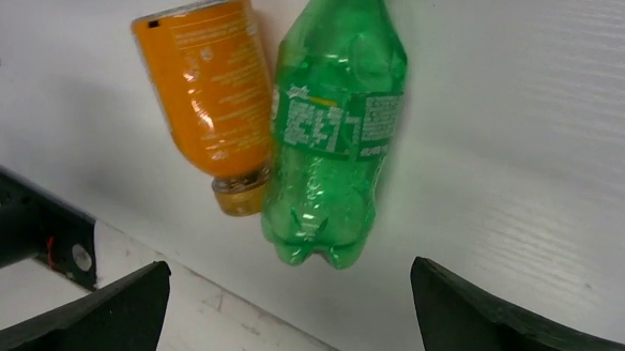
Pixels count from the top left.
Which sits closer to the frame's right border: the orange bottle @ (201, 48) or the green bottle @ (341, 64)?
The green bottle.
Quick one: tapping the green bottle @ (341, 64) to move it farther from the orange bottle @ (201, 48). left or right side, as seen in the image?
Left.
